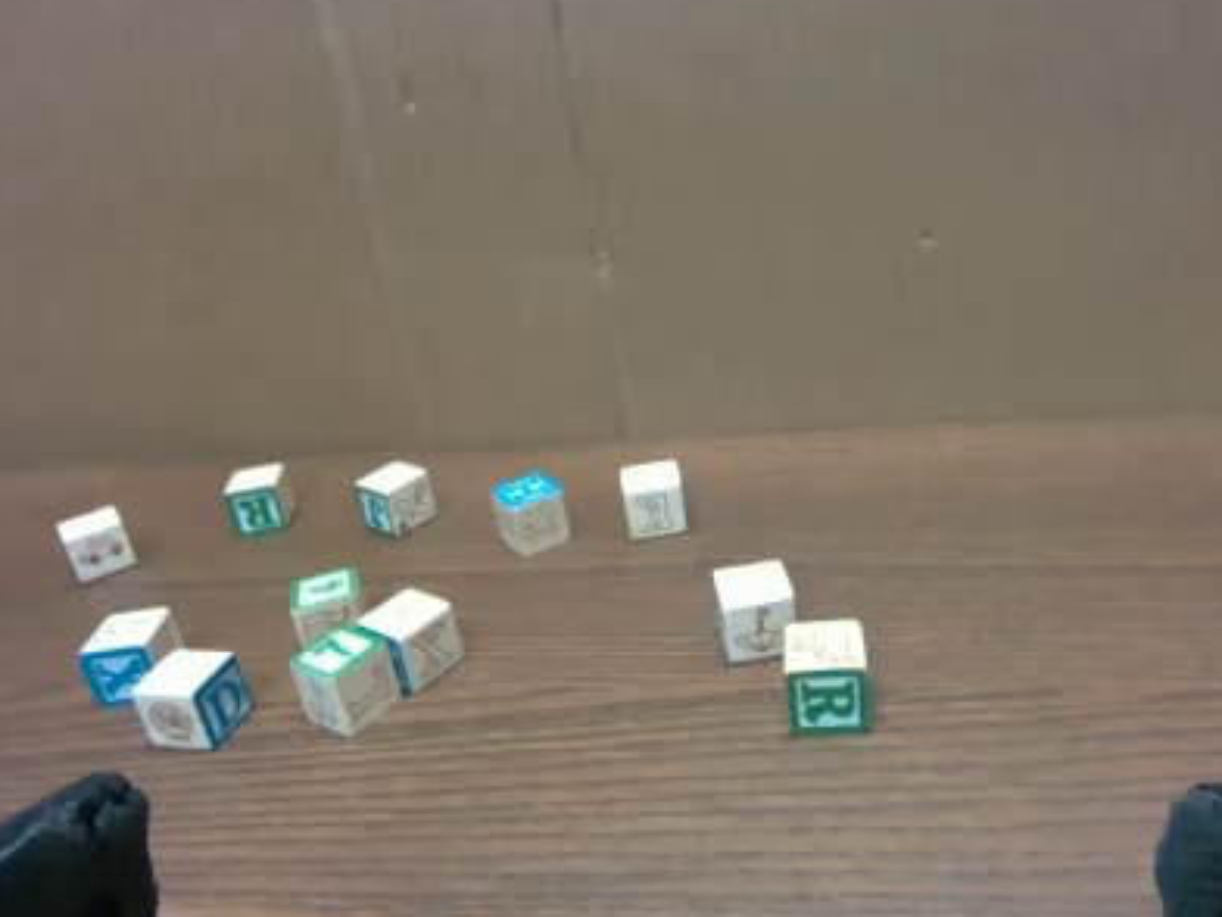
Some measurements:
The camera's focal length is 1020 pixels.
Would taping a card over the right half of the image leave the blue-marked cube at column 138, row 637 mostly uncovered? yes
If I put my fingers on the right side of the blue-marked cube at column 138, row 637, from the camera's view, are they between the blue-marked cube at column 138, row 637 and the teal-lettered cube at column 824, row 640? yes
